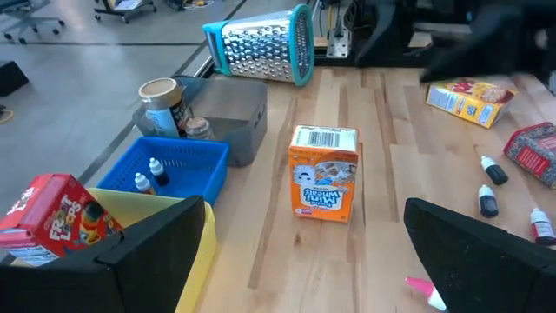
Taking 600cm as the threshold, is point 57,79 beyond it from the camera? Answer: Nope
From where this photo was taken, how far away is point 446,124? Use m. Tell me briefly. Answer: Point 446,124 has a depth from the camera of 0.496m.
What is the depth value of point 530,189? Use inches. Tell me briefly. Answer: From the viewpoint of this photo, point 530,189 is 15.1in away.
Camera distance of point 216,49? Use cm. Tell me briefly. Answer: The camera sees point 216,49 at a depth of 63.3cm.
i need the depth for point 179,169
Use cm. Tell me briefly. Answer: Looking through the camera, point 179,169 is about 45.8cm away.
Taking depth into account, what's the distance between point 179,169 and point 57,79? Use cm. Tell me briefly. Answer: Going straight from point 179,169 to point 57,79 covers 301.0cm.
